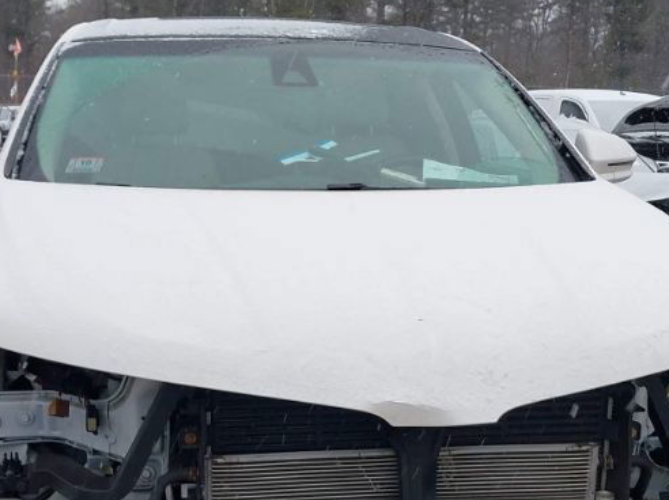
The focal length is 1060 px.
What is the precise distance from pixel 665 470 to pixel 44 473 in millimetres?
1422

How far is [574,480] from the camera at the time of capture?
2.37m

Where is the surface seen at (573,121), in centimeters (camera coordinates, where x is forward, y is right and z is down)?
(1330, 292, -156)

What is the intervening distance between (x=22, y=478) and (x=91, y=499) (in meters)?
0.18

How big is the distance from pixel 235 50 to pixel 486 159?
1007mm

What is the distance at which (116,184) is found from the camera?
315 centimetres

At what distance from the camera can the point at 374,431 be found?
226 centimetres

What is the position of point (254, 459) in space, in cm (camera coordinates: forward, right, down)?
(223, -17, 45)

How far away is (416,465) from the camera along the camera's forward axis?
7.24 feet

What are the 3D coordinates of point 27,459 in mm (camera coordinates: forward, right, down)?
(2278, -671, 459)

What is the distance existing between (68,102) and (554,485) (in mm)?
2131

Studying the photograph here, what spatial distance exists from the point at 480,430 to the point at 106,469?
0.83 m

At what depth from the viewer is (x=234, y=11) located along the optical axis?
132 ft

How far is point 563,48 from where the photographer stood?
43133 millimetres

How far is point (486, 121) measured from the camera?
3795 millimetres

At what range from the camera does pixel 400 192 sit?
3.12m

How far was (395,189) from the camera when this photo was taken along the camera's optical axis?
321 centimetres

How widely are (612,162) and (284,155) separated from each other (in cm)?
135
